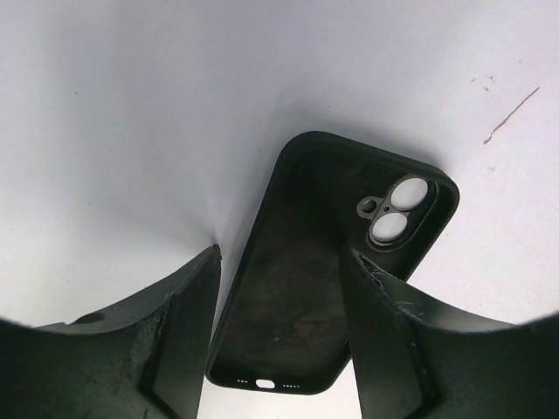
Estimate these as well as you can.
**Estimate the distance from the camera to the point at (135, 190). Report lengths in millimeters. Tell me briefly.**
Approximately 130mm.

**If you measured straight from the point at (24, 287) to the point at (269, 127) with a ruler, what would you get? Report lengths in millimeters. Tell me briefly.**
Close to 130mm.

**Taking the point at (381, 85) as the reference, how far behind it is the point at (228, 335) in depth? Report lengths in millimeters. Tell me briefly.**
About 59mm.

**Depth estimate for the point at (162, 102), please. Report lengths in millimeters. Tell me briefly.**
Around 113mm.

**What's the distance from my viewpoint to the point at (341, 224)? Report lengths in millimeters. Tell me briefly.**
145mm from the camera.

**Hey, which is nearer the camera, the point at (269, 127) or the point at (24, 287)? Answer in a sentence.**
The point at (269, 127) sits closer.

